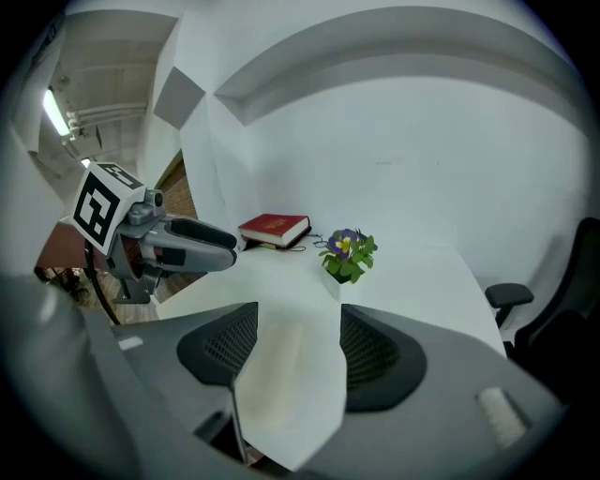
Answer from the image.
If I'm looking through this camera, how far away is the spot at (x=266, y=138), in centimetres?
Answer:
51.8 centimetres
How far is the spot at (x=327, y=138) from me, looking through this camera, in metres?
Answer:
0.410 metres
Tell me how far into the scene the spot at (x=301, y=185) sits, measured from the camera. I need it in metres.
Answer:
0.537 metres
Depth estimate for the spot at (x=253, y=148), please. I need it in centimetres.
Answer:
57.1 centimetres
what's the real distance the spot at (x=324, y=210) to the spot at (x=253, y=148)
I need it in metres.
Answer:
0.433 metres
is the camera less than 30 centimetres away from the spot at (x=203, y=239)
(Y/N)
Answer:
Y
